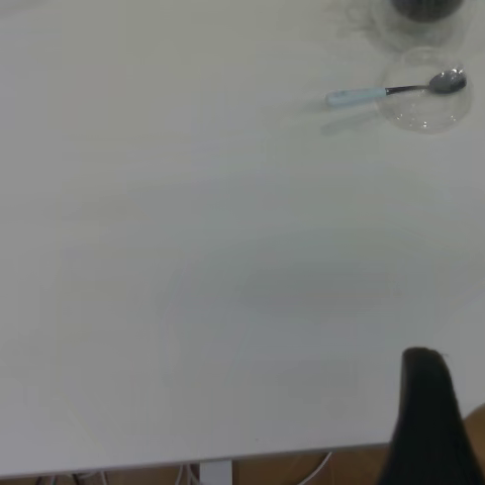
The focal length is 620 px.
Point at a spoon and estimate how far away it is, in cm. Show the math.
Position in the image: (449, 81)
Opposite edges: (328, 105), (466, 78)
Apparent size = √((466 - 328)² + (105 - 78)²) = 141 px
Real size ≈ 13.0 cm
Distance = focal length · real size / apparent size = 620 · 13.0 / 141 = 57.2 cm
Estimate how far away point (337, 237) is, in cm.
51.4
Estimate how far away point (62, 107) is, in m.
0.573
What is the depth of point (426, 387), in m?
0.108
